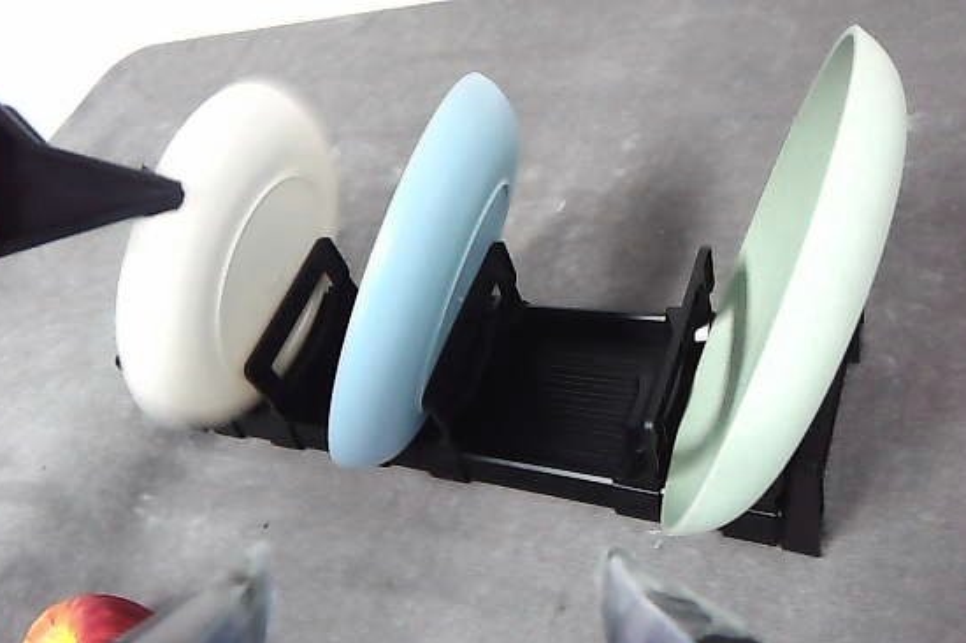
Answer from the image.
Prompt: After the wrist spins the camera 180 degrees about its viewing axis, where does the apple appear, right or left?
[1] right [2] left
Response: [1] right

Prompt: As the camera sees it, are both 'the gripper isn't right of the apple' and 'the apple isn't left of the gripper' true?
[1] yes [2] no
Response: [2] no

